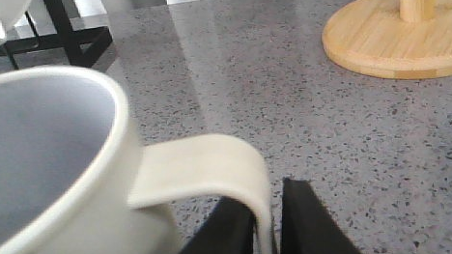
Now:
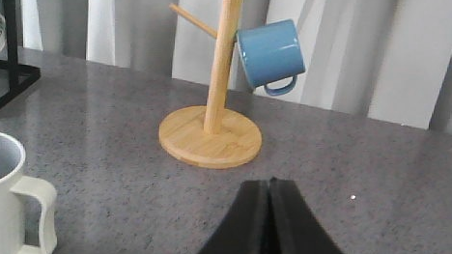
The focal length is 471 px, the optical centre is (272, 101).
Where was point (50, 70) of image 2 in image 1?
[124, 29]
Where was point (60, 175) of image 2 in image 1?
hidden
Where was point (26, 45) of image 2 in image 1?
[83, 15]
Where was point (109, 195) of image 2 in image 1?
[306, 174]
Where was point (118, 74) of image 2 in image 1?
[218, 5]
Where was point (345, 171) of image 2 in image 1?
out of view
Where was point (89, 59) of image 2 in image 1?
[171, 2]
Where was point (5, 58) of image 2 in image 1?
[57, 30]
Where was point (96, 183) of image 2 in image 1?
[267, 158]
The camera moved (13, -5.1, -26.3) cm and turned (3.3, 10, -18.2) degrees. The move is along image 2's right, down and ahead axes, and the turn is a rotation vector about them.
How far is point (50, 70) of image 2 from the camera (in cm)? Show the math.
In image 1: (124, 29)
Lens distortion: small
Corrected for the turn = (124, 29) rotated by (-3.3, -10, 18.2) degrees = (59, -6)
Shift in y = -6 - 70 = -76 px
Pixels from centre = -6 - 101 = -107 px
Depth = (focal length * move down - pixels from centre * move ahead) / shift = (471 * (-5.1) - (-107) * (-26.3)) / (-76) = (-2402.1 - 2814.1) / (-76) = -5216.2 / (-76) = 68.6 cm
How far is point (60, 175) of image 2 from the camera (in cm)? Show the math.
In image 1: hidden, so can't triangulate
Estimated depth: about 49.8 cm
